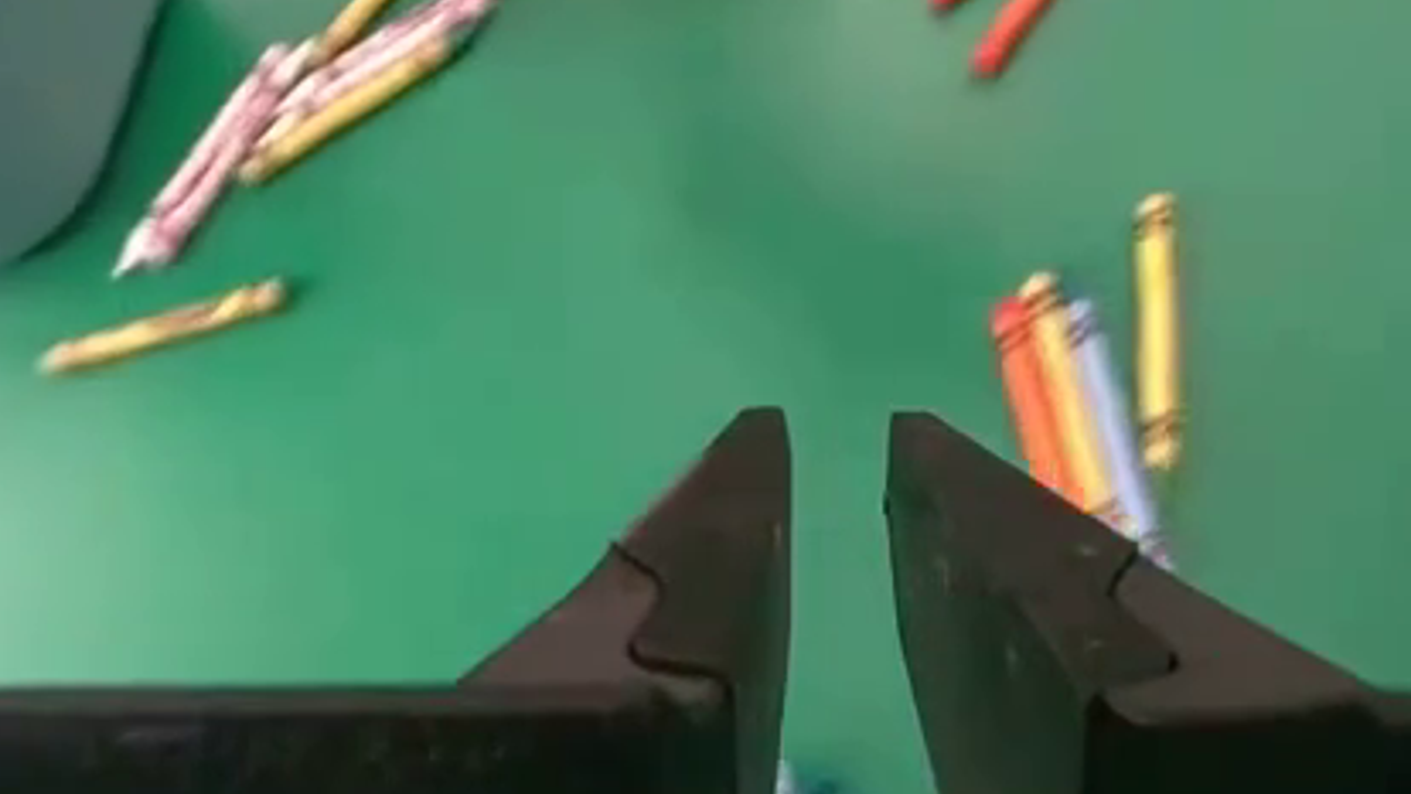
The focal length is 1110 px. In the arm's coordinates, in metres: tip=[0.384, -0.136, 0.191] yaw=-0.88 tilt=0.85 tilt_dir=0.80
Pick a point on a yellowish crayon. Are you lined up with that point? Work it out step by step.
Yellowish crayon: pixel (1044, 294)
Where the gripper would land if it went straight down: (878, 701)
Offset right in the image: about 0.051 m
Offset up in the image: about 0.104 m
Image right, in the arm's axes = (cos(yaw), sin(yaw)) = (cos(-0.88), sin(-0.88)) = (0.637, -0.771)
Image up, in the arm's axes = (-sin(yaw), cos(yaw)) = (0.771, 0.637)
Move = offset right * image right + offset up * image up = 0.051 * (0.637, -0.771) + 0.104 * (0.771, 0.637) = (0.113, 0.027) m
Target = tip + move = (0.384, -0.136) + (0.113, 0.027) = (0.497, -0.109) m
Length of the move = sqrt(0.113^2 + 0.027^2) = 0.116 m
Lined up (within 0.02 m)? 0.116 >= 0.02, so no
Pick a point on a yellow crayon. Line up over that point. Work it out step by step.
Yellow crayon: pixel (1157, 209)
Where the gripper would land if it went straight down: (878, 701)
Offset right in the image: about 0.085 m
Offset up in the image: about 0.127 m
Image right, in the arm's axes = (cos(yaw), sin(yaw)) = (cos(-0.88), sin(-0.88)) = (0.637, -0.771)
Image up, in the arm's axes = (-sin(yaw), cos(yaw)) = (0.771, 0.637)
Move = offset right * image right + offset up * image up = 0.085 * (0.637, -0.771) + 0.127 * (0.771, 0.637) = (0.152, 0.015) m
Target = tip + move = (0.384, -0.136) + (0.152, 0.015) = (0.536, -0.121) m
Length of the move = sqrt(0.152^2 + 0.015^2) = 0.153 m
Lined up before the move (within 0.02 m)? 0.153 >= 0.02, so no
